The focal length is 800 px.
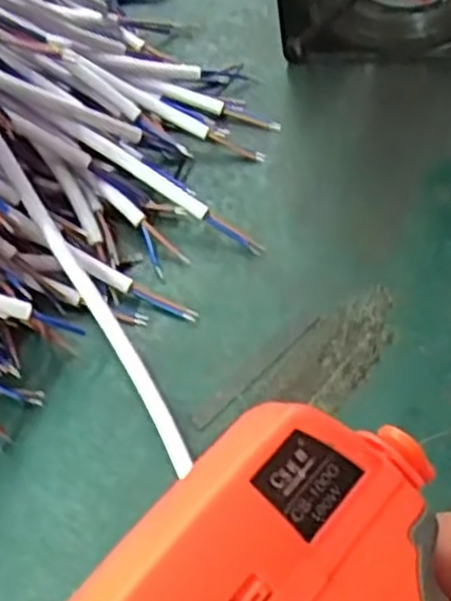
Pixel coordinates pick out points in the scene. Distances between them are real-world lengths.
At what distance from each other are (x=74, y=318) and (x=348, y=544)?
19.5cm

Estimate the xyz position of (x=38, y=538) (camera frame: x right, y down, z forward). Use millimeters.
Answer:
(-63, 81, 277)

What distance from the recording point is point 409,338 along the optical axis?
303 mm

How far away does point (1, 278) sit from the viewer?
1.016 ft

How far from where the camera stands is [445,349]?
297 millimetres

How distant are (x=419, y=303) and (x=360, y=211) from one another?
0.05 m

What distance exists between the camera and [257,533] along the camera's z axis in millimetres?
155

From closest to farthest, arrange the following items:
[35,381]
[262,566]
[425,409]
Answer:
1. [262,566]
2. [425,409]
3. [35,381]

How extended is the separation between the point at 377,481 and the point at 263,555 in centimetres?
3.0

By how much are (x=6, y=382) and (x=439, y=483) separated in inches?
6.57

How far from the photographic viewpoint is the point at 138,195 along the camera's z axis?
0.35 meters

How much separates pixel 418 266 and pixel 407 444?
0.16m

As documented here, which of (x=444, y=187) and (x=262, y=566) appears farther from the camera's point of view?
(x=444, y=187)

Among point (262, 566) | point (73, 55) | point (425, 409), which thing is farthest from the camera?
point (73, 55)

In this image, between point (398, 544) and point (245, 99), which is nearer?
point (398, 544)

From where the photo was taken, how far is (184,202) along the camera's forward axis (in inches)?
13.46

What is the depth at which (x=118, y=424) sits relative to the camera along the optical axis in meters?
0.30

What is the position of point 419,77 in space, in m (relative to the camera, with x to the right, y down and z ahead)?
(0.097, -0.110, 0.394)

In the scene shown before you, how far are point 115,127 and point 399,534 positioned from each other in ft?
0.77

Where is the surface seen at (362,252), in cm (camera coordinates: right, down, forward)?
(5.8, -2.0, 33.2)

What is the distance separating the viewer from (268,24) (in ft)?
1.41

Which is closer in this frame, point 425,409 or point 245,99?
point 425,409

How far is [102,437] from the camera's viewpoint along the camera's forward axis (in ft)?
0.97
